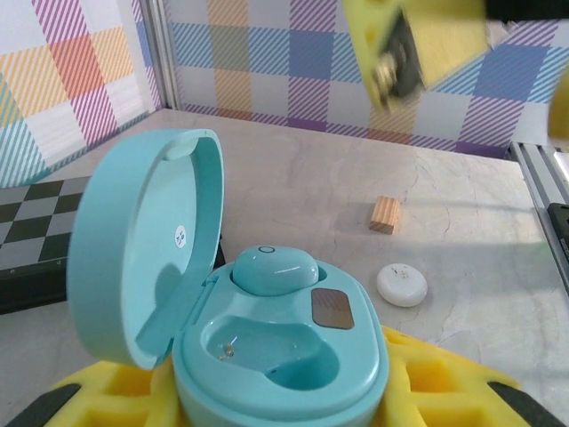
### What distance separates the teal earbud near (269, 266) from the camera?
8.1 cm.

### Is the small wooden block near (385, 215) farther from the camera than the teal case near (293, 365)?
Yes.

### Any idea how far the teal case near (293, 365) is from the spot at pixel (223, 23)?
77.7 cm.

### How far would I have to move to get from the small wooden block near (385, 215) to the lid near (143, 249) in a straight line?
40.3 cm.

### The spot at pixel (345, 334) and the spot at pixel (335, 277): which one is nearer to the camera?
The spot at pixel (345, 334).

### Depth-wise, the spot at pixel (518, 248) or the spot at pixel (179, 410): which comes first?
The spot at pixel (179, 410).

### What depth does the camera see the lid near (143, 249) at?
6.9 cm.

